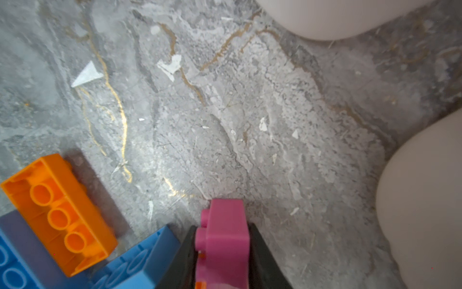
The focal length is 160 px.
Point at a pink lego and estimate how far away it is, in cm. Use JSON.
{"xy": [222, 237], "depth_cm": 7.2}
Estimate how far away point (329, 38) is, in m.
0.073
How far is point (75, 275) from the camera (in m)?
0.103
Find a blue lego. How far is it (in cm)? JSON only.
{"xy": [146, 269], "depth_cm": 7.7}
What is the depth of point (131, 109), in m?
0.094
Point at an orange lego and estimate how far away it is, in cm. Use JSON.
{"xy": [45, 193], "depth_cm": 9.6}
